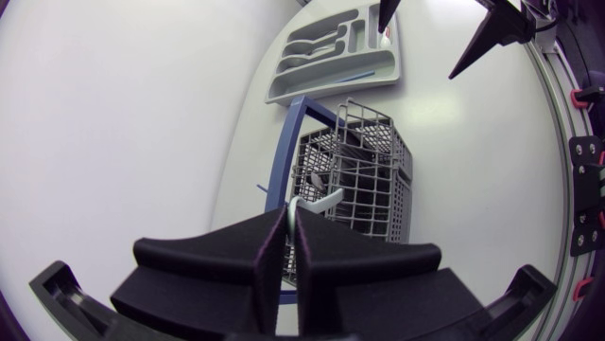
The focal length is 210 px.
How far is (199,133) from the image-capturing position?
67.0 centimetres

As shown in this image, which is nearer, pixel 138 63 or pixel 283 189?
pixel 283 189

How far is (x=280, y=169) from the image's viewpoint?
0.188 metres

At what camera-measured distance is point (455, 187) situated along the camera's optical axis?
0.249 meters

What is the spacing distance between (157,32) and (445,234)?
0.925m

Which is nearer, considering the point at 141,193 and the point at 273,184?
the point at 273,184

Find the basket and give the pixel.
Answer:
[357,175]

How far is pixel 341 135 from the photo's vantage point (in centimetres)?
23.3

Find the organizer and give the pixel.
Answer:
(341, 52)

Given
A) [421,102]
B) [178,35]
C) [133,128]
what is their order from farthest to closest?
1. [178,35]
2. [133,128]
3. [421,102]

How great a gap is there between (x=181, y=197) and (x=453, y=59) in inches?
31.44

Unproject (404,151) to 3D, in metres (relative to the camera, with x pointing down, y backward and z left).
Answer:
(-0.005, -0.264, -0.150)

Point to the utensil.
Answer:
[319,206]

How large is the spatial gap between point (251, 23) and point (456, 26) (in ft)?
2.767

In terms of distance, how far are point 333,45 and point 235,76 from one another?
418 mm

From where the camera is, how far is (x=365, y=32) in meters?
0.419

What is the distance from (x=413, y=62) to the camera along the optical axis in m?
0.359

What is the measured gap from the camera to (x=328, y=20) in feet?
1.760

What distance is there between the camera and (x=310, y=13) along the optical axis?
0.713 m

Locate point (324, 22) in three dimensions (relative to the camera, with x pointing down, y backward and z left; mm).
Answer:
(-393, -546, -92)
